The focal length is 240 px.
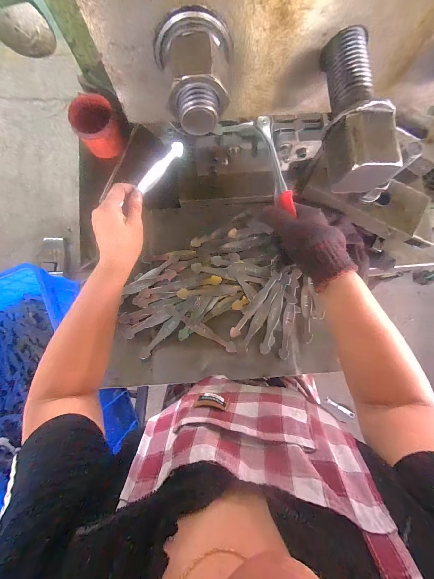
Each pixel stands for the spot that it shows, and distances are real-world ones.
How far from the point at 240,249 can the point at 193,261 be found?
9.3 cm

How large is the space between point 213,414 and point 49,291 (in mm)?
454

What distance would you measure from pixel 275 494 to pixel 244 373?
0.221 m

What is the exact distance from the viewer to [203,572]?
0.177 meters

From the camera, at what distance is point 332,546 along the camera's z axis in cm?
17.2

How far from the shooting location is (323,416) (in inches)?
11.46

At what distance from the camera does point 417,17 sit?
0.134 metres

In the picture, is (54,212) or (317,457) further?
(54,212)

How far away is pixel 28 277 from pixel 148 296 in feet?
1.113

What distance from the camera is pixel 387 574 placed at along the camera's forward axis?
15.6cm

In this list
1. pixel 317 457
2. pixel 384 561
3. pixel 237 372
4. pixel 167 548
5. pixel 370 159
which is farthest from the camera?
pixel 237 372

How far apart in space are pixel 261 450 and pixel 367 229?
1.355 feet

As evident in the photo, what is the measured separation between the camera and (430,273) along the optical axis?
125.9 cm

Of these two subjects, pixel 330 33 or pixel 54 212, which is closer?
pixel 330 33

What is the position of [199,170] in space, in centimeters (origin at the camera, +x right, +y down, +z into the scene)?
(-3.1, -21.6, 43.1)

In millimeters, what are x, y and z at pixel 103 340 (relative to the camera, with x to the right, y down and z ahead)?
(-164, 74, 344)

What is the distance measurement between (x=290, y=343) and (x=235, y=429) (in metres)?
0.222

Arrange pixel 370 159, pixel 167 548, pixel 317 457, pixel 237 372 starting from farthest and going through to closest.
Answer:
pixel 237 372, pixel 317 457, pixel 167 548, pixel 370 159

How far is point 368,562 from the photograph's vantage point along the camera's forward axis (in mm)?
162

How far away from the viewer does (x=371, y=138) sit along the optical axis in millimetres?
127

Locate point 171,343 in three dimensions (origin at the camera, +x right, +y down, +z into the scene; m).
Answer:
(-0.082, 0.097, 0.430)

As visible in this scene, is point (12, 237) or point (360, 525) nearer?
point (360, 525)

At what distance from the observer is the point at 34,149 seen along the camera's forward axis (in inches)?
54.25
